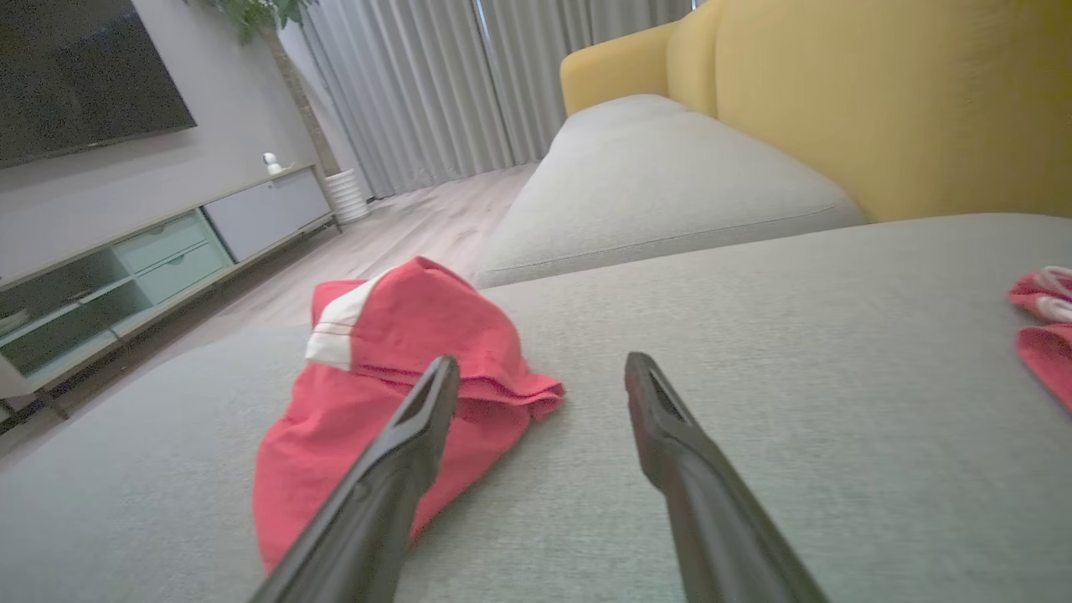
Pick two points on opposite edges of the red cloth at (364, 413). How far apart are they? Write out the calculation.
Real size: about 15.0 cm
Opposite edges: (255, 514), (487, 301)
Size in pixels = sqrt((487 - 255)^2 + (514 - 301)^2) = 315 px
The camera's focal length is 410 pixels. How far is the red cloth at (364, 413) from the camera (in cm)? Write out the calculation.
Distance from the camera = focal length * real size / size in pixels = 410 * 15.0 / 315 = 19.5 cm
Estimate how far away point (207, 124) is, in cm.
238.7
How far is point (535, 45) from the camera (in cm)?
314.1
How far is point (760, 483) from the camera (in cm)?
17.4
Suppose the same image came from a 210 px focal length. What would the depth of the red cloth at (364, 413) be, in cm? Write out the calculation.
Distance from the camera = focal length * real size / size in pixels = 210 * 15.0 / 315 = 10.0 cm
